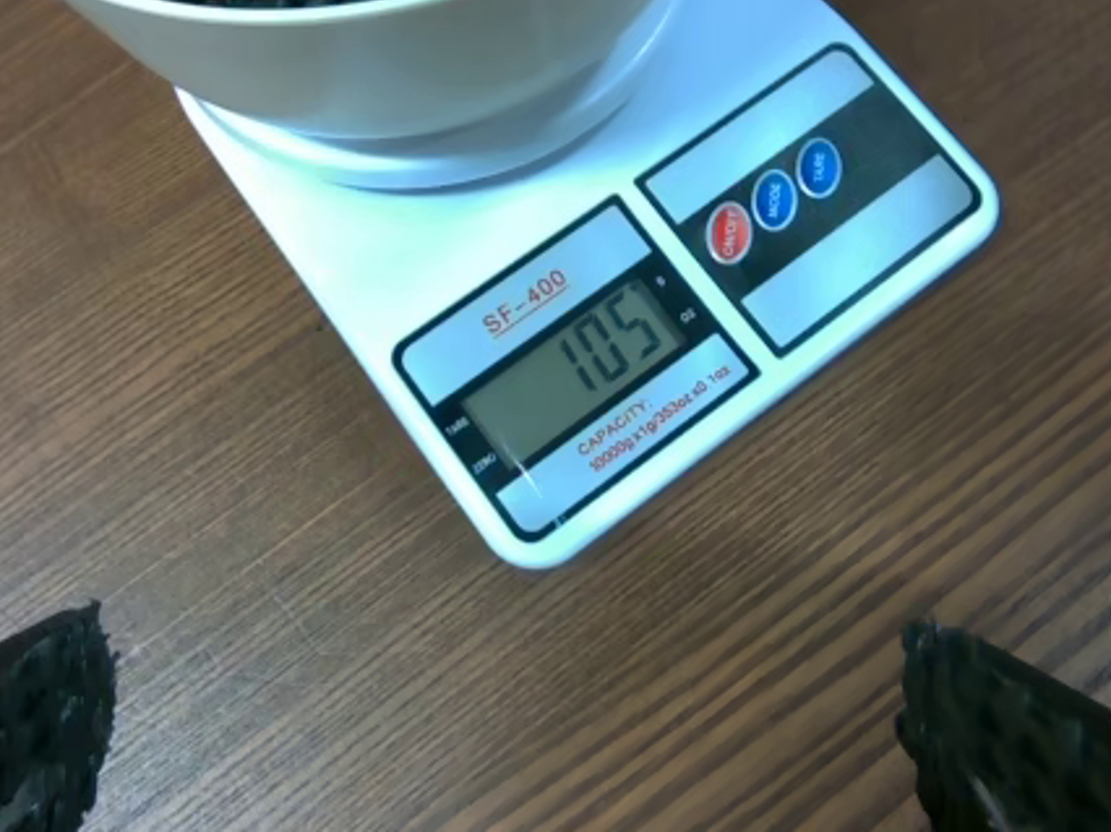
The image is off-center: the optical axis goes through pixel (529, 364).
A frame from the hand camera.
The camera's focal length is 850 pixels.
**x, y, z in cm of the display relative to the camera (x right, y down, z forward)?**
(2.0, -0.6, 19.8)

